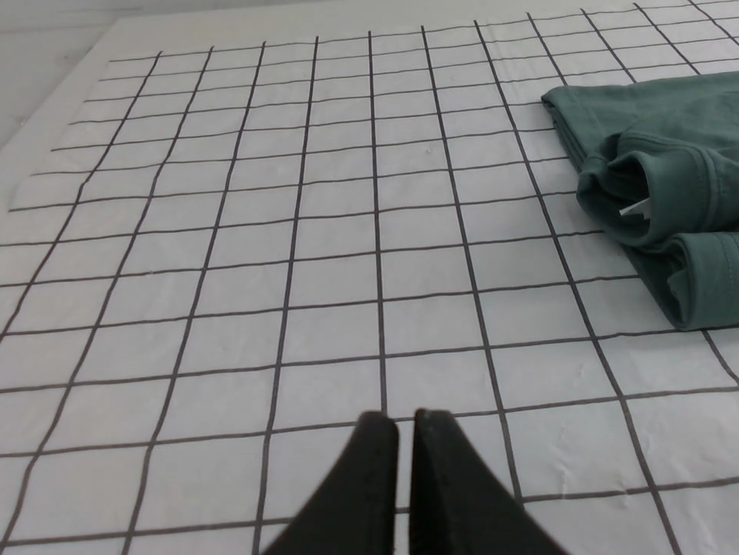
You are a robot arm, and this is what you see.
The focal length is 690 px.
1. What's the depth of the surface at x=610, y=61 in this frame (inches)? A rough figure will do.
21
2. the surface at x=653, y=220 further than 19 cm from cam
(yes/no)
yes
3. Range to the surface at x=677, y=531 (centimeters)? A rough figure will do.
23
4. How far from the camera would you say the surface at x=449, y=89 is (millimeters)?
520
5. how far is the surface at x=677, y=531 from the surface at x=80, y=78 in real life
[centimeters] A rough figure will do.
58
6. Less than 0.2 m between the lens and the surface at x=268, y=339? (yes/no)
no
